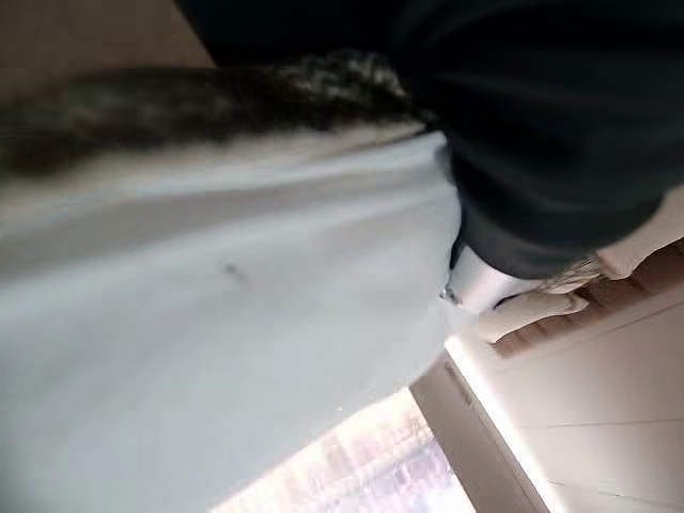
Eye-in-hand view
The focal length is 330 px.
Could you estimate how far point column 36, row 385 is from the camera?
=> approx. 103 mm
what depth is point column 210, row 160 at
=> approx. 93 mm
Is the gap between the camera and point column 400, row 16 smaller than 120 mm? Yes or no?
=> yes
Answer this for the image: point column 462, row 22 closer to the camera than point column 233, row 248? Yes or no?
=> yes
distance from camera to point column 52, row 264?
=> approx. 82 mm
